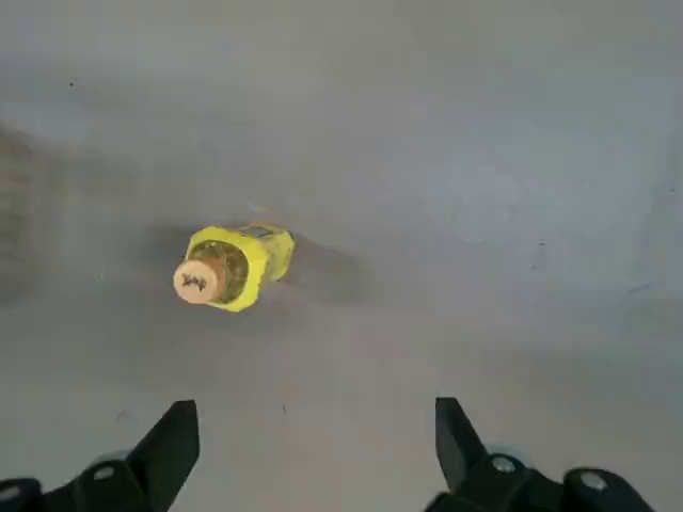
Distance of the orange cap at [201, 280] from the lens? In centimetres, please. 26.6 centimetres
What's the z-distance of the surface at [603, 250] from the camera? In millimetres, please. 471 millimetres
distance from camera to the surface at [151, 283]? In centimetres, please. 49.3 centimetres
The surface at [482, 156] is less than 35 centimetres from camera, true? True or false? false
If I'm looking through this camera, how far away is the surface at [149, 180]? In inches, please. 18.9 inches
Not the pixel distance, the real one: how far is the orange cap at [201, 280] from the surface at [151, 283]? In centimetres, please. 26.6 centimetres
